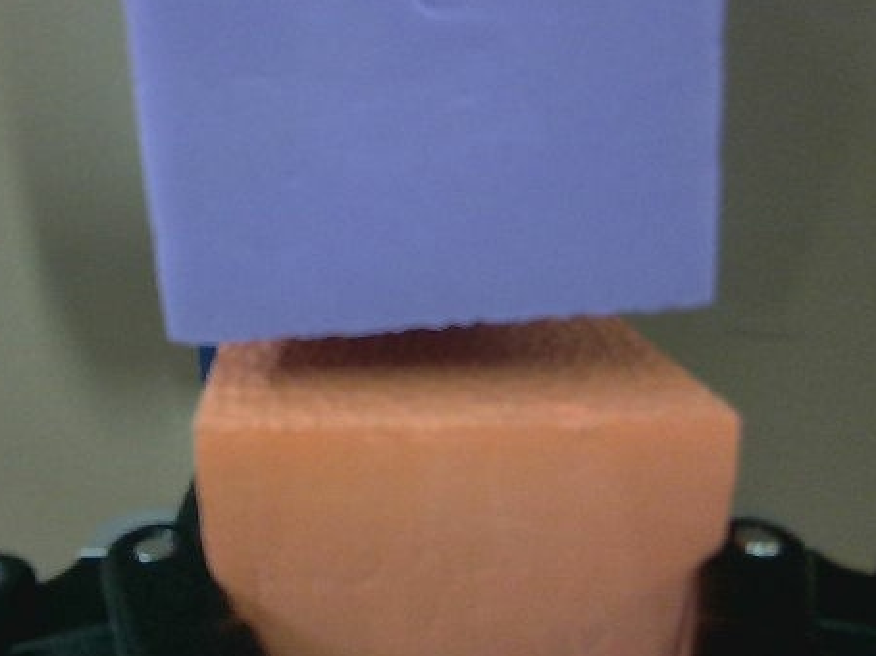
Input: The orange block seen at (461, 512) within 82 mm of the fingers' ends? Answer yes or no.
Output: Yes
